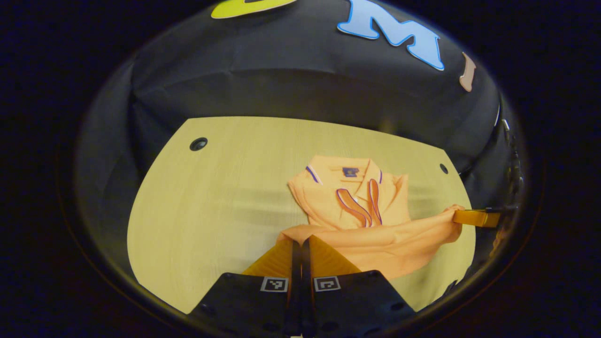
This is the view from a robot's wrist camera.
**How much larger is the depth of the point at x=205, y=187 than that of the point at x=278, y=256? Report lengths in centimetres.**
About 25.8cm.

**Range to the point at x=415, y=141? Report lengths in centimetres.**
It's roughly 52.0cm from the lens.

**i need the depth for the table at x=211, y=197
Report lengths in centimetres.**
About 34.4cm.

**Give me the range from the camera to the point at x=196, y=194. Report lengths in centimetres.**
Close to 34.7cm.

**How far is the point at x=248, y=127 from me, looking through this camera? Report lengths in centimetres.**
About 48.4cm from the camera.

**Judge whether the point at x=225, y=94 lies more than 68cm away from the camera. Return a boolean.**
False

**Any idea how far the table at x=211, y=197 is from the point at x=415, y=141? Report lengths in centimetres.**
Straight line: 81.2cm.

